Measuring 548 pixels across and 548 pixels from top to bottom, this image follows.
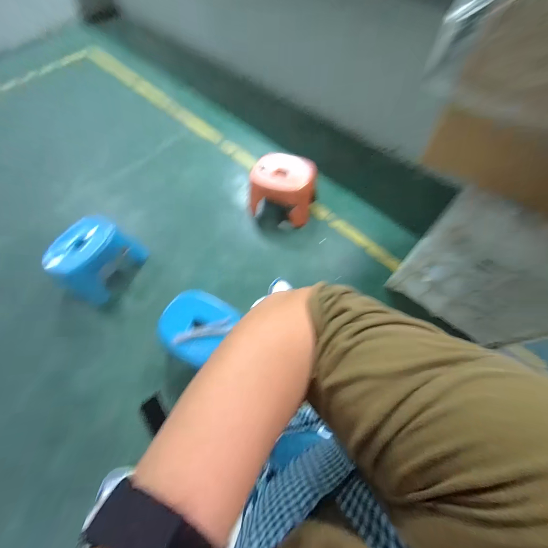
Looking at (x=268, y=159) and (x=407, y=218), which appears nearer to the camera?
(x=268, y=159)

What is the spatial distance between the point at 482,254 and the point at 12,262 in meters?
2.093

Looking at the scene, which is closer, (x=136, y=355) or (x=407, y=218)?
(x=136, y=355)

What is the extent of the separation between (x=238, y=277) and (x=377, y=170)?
1.158m

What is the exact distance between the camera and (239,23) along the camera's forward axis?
1.536 meters

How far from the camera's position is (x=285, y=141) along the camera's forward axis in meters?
1.916

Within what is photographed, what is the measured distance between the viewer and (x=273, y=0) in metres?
1.404

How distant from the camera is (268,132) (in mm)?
1865

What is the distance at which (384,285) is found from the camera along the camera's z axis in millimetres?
1039

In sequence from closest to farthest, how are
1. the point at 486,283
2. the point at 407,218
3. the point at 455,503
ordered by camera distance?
1. the point at 455,503
2. the point at 486,283
3. the point at 407,218

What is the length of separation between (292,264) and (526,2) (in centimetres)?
85.9

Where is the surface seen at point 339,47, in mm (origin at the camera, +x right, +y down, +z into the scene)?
(377, -1313, 1424)

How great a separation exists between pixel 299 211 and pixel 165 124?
121.9 centimetres

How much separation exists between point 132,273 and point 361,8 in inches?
69.07

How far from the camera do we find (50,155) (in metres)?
1.379

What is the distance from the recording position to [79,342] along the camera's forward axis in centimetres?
96.8

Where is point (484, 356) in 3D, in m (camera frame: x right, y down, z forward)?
(0.131, 0.051, 0.153)

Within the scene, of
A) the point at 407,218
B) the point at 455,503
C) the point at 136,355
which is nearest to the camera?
the point at 455,503

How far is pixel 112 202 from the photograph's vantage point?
142.6 centimetres

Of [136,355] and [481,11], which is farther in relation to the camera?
[136,355]

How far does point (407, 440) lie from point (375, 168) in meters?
1.702

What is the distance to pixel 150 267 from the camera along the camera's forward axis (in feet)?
3.627

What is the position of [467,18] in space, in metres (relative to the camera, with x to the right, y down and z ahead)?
(0.383, -0.507, 0.487)
